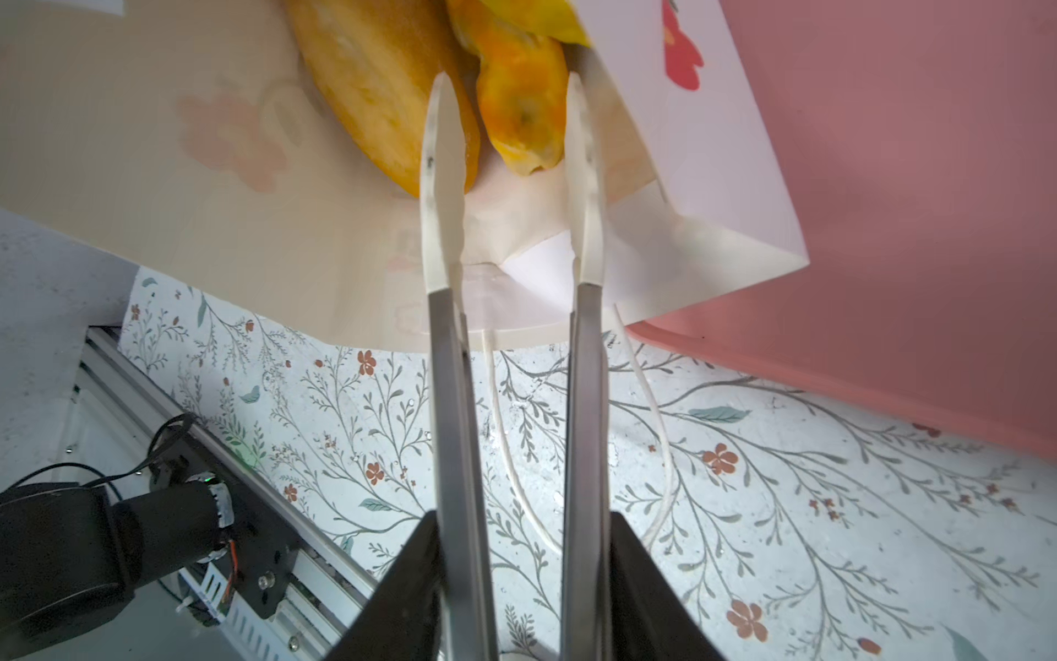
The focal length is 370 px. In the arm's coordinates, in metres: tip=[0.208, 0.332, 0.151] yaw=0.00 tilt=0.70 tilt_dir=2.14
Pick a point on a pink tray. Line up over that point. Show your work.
Pink tray: pixel (908, 92)
Going straight down, the gripper lands at: (521, 532)
Gap right in the image ≈ 0.139 m
Gap up in the image ≈ 0.155 m
Image right, in the arm's axes = (cos(yaw), sin(yaw)) = (cos(0.00), sin(0.00)) = (1.000, 0.000)
Image up, in the arm's axes = (-sin(yaw), cos(yaw)) = (0.000, 1.000)
Move = gap right × image right + gap up × image up = 0.139 × (1.000, 0.000) + 0.155 × (0.000, 1.000) = (0.139, 0.155) m
Goal = tip + move = (0.208, 0.332) + (0.139, 0.155) = (0.347, 0.487) m
Distance to move = √(0.139² + 0.155²) = 0.208 m
Lined up before moving (within 0.02 m)? 0.208 ≥ 0.02, so no
